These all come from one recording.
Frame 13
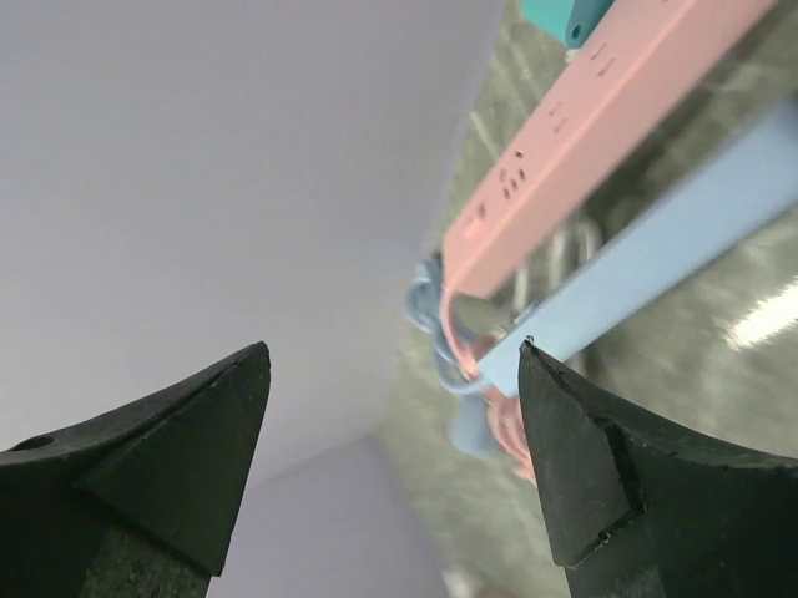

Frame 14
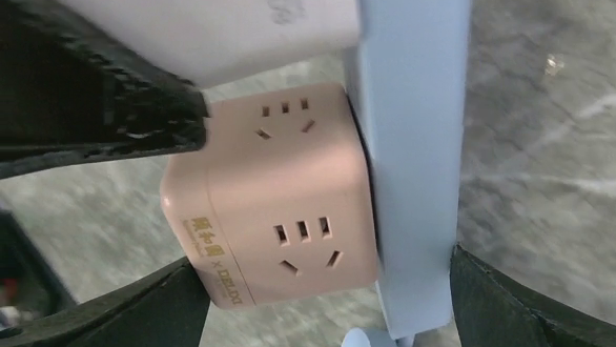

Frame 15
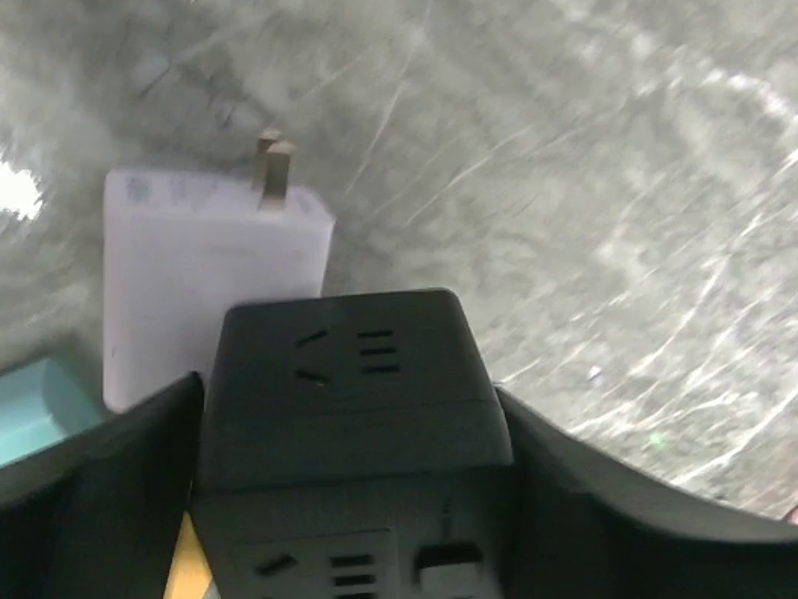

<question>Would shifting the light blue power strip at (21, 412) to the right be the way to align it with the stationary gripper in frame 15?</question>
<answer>Yes</answer>
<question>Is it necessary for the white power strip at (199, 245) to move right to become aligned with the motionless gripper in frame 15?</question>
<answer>Yes</answer>
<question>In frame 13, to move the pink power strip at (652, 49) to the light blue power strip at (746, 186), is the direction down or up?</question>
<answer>Down</answer>
